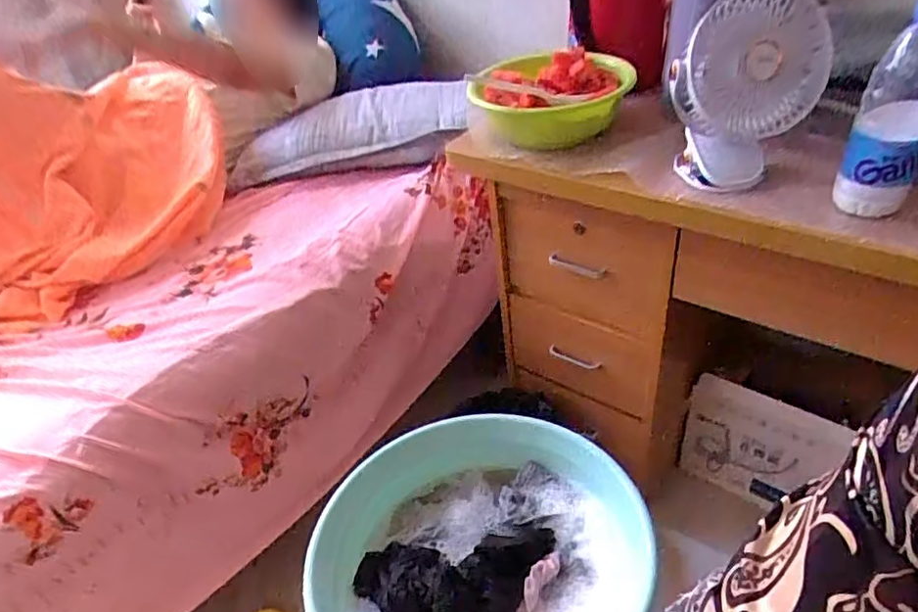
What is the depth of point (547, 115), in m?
0.931
